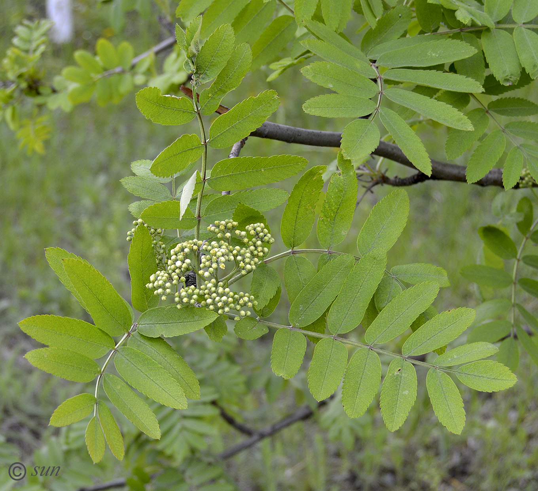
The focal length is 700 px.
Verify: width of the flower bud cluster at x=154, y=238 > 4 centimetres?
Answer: No.
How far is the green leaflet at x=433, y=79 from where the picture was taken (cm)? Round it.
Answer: About 33 centimetres.
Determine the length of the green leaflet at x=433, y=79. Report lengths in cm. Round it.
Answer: About 5 centimetres.
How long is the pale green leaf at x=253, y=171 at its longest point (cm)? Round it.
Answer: About 5 centimetres.
